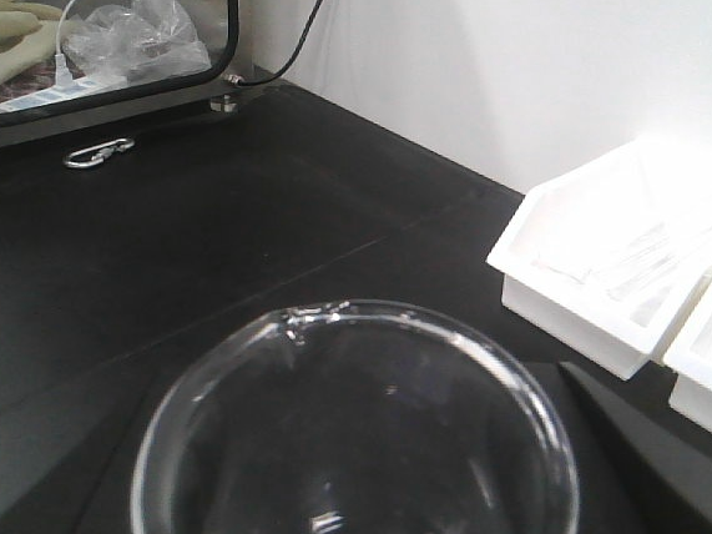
<question>Which lies at a shorter distance from the camera: the surface at (465, 120) or the surface at (548, 206)?
(1) the surface at (465, 120)
(2) the surface at (548, 206)</question>
<answer>2</answer>
<question>Which has the larger depth value, the surface at (9, 30) or the surface at (567, 46)?
(1) the surface at (9, 30)
(2) the surface at (567, 46)</question>
<answer>1</answer>
<question>how far away is the surface at (590, 171) from the camera in this shot
(1) 622 millimeters
(2) 2612 millimeters
(3) 1275 millimeters
(4) 5352 millimeters</question>
<answer>1</answer>
<question>Which of these two is further from the camera: the surface at (267, 348), the surface at (558, 48)?
(1) the surface at (558, 48)
(2) the surface at (267, 348)</question>
<answer>1</answer>
